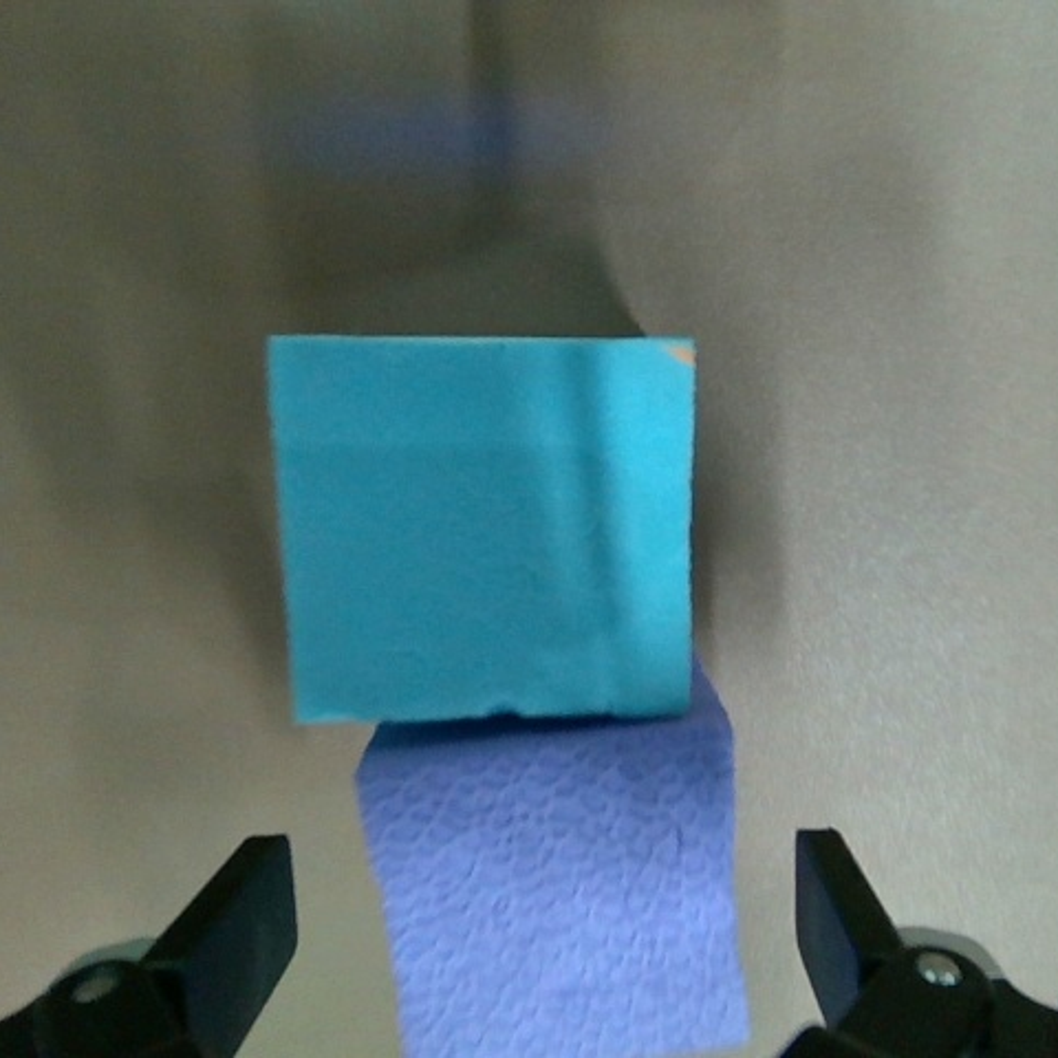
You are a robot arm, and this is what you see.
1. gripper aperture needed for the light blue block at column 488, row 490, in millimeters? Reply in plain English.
The physical width of the light blue block at column 488, row 490 comes out to 61 mm.
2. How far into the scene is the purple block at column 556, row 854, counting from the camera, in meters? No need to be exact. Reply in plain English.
The depth of the purple block at column 556, row 854 is 0.14 m.
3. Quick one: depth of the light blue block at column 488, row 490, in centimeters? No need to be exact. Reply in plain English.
The light blue block at column 488, row 490 lies at roughly 13 cm from the camera.
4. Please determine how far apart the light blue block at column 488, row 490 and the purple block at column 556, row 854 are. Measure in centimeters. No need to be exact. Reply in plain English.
The real-world distance between the light blue block at column 488, row 490 and the purple block at column 556, row 854 is approximately 6 cm.
